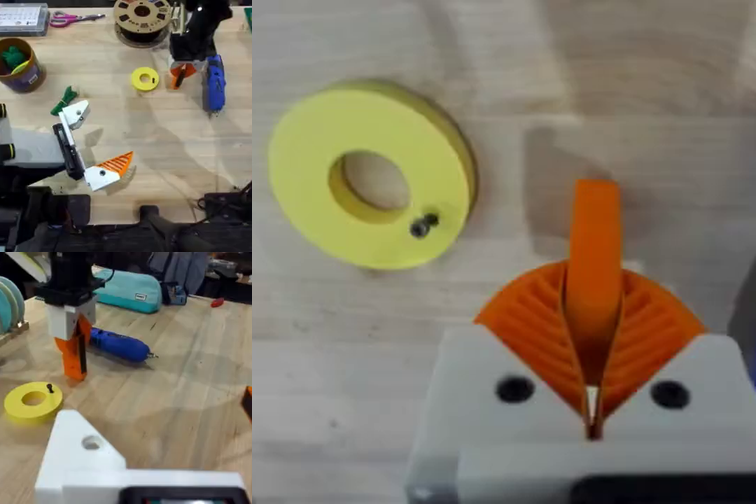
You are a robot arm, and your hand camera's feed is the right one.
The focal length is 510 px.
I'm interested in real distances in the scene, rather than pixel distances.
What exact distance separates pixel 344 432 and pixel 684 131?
0.949 feet

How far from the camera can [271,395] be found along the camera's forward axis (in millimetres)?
348

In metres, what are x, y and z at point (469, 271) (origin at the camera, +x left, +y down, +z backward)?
(0.017, 0.010, -0.274)

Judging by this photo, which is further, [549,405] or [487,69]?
[487,69]

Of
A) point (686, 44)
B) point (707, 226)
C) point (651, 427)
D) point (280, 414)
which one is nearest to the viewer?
point (651, 427)

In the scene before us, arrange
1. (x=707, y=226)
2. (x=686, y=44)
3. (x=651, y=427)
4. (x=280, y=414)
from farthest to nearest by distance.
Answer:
(x=280, y=414) → (x=707, y=226) → (x=686, y=44) → (x=651, y=427)

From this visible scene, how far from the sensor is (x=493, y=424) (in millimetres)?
130

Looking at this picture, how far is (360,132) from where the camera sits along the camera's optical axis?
0.734 ft

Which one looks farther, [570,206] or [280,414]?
[280,414]

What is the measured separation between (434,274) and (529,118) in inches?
3.97

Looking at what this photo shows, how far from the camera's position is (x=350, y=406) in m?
0.345

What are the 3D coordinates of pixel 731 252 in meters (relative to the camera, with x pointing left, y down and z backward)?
(-0.114, 0.000, -0.245)

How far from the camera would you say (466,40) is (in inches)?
8.32

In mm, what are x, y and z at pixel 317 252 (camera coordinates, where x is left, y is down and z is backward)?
(95, 0, -281)

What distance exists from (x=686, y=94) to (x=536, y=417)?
15.1 cm

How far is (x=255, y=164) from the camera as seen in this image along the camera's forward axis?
0.846ft

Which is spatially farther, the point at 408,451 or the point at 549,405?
the point at 408,451

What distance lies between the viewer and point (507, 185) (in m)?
0.244

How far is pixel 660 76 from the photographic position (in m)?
0.206

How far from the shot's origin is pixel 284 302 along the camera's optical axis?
303mm

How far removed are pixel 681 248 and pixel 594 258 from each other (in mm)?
85

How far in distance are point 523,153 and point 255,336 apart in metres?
0.199
